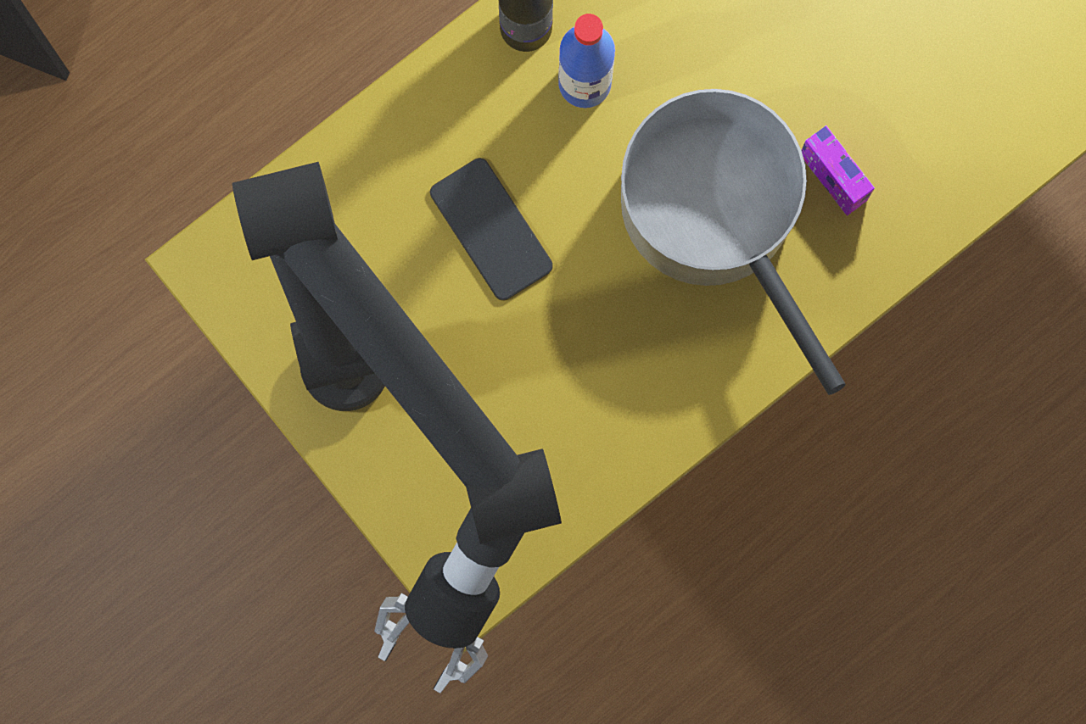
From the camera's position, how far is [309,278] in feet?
8.08

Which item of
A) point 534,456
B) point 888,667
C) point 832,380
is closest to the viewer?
point 534,456

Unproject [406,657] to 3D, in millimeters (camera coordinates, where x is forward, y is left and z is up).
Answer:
(3871, 195, -423)

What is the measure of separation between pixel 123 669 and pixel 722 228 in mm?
1297

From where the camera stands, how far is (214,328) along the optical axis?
118.92 inches

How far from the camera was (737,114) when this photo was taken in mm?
3013

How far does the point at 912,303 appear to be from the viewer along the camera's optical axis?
12.951 ft

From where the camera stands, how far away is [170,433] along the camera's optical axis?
3917 millimetres

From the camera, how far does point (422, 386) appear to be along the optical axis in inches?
98.66

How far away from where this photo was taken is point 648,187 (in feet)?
9.98

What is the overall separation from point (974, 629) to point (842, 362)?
0.43 meters

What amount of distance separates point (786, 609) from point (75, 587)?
1.02 m

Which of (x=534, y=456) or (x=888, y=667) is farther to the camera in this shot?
(x=888, y=667)

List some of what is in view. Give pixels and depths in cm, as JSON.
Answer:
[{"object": "phone", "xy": [491, 229], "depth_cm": 302.9}, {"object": "box", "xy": [836, 170], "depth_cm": 297.8}]

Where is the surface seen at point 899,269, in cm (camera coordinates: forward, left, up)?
(303.2, -39.9, 10.4)

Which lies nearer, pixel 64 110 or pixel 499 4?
pixel 499 4

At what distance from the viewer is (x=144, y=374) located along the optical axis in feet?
12.89

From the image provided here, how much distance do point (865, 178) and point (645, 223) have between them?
252 mm
